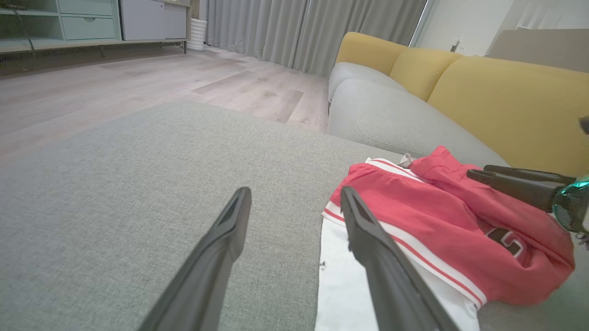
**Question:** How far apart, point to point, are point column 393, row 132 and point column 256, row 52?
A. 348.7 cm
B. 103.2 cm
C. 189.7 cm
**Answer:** A

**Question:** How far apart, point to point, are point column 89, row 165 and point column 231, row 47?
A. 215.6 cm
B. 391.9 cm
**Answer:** B

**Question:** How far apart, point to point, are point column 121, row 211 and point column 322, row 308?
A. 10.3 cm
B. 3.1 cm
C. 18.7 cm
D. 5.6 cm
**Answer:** C

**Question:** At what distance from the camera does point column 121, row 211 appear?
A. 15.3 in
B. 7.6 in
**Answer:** B

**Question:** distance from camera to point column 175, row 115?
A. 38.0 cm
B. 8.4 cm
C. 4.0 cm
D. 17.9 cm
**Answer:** A

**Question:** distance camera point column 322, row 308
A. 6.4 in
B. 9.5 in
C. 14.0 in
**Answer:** A

